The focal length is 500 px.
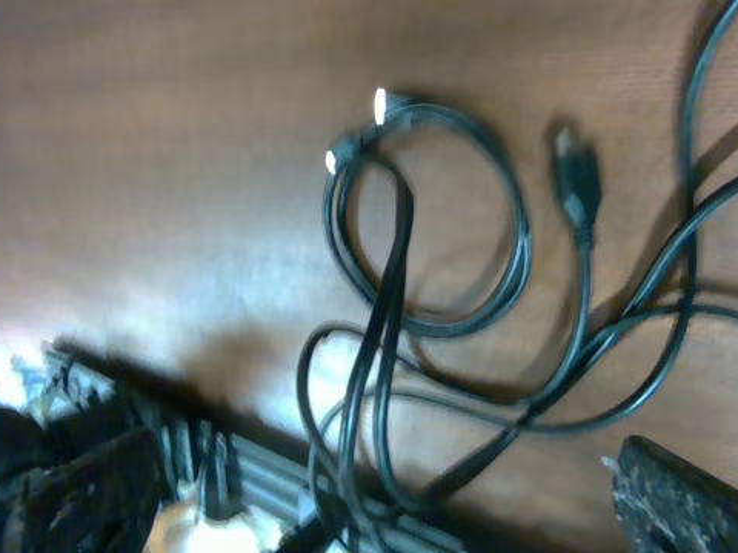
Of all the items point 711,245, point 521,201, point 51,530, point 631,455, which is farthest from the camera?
point 521,201

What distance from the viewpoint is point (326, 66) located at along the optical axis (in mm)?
307

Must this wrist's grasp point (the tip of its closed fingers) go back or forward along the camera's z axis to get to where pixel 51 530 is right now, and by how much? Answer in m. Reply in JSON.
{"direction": "back", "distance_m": 0.028}

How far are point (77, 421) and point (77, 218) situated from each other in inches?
8.74

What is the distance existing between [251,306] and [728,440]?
314 millimetres

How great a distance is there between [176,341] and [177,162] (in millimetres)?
166

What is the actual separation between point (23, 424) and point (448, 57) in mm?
414

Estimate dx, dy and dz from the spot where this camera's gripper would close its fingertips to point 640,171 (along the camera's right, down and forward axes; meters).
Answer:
(0.116, -0.081, 0.119)

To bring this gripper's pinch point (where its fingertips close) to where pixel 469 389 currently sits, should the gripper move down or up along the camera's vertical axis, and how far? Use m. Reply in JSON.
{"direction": "down", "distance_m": 0.031}

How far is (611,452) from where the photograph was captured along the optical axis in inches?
9.66

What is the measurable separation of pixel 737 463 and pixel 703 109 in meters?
0.15

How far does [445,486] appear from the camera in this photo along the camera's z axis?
0.31 metres

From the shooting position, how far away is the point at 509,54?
9.40 inches

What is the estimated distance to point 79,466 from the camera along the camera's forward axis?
0.08 meters

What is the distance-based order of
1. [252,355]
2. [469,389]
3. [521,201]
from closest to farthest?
[521,201] → [469,389] → [252,355]

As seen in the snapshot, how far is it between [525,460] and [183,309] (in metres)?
0.32

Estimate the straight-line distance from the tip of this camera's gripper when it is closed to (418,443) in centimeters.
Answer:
23.7

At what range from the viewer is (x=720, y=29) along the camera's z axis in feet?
0.61

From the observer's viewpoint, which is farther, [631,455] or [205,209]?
[205,209]

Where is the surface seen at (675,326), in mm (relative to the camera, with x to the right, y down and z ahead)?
(137, 22, 216)

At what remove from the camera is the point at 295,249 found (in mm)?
353

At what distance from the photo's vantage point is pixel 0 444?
0.38 m

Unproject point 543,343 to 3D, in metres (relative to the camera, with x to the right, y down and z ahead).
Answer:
(0.091, 0.035, 0.256)

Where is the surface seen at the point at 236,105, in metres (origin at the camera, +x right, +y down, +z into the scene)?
(-0.095, -0.123, 0.362)

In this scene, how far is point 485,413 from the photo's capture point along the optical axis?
285 millimetres
